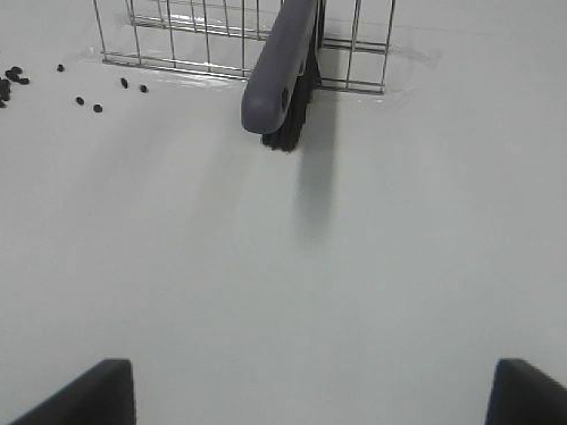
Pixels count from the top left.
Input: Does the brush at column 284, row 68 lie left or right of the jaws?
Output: Easy: left.
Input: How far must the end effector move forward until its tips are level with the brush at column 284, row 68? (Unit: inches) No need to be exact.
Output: About 12 in.
